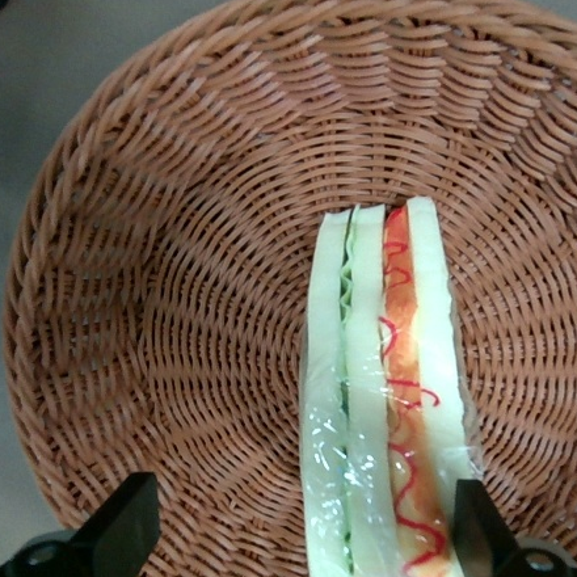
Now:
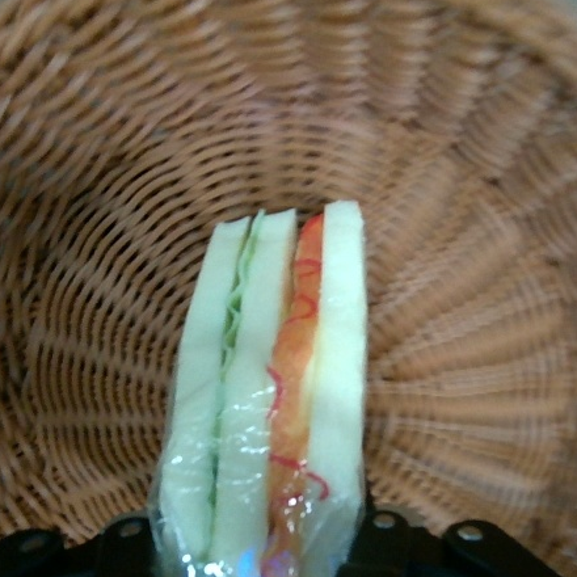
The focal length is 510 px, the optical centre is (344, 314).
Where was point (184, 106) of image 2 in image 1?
[284, 116]
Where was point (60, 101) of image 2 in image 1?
[193, 113]
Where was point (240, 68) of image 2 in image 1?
[334, 88]
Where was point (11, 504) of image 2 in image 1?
[130, 440]
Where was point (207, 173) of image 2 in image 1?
[301, 171]
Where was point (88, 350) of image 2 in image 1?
[195, 315]
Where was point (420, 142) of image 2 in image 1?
[477, 150]
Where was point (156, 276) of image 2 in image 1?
[256, 254]
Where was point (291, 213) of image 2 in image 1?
[382, 207]
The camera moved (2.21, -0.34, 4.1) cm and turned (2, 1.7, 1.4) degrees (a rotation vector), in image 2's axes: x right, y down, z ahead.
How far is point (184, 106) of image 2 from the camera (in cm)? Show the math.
Match in image 1: (284, 116)
Lens distortion: small
Corrected for the turn = (284, 116) rotated by (-2, -1.7, -1.4) degrees = (265, 137)
Parallax in x = 265 - 184 = 81 px
Pixels from centre = 265 - 344 = -79 px
Depth = (focal length × move right - pixels from centre × move ahead) / parallax = (510 × 2.21 - (-79) × 4.1) / 81 = (1127.1 - (-323.9)) / 81 = 1451 / 81 = 17.9 cm
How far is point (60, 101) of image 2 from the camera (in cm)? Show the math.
Match in image 1: (193, 113)
Lens distortion: small
Corrected for the turn = (193, 113) rotated by (-2, -1.7, -1.4) degrees = (174, 135)
Parallax in x = 174 - 60 = 114 px
Pixels from centre = 174 - 344 = -170 px
Depth = (focal length × move right - pixels from centre × move ahead) / parallax = (510 × 2.21 - (-170) × 4.1) / 114 = (1127.1 - (-697)) / 114 = 1824.1 / 114 = 16.0 cm
